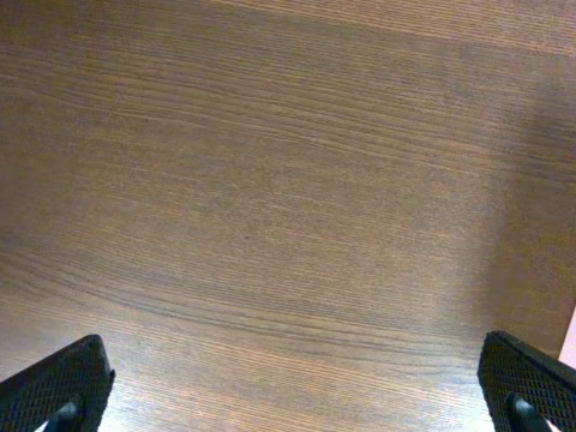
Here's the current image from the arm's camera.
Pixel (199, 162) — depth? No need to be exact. 0.33 meters
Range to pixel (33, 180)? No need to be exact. 0.35 meters
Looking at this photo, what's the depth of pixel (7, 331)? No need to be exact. 0.35 meters
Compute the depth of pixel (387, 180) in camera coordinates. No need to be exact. 0.32 meters
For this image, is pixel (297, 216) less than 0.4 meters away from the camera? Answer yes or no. yes
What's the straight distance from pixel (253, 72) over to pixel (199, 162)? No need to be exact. 0.09 meters
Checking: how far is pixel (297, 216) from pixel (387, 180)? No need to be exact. 0.08 meters
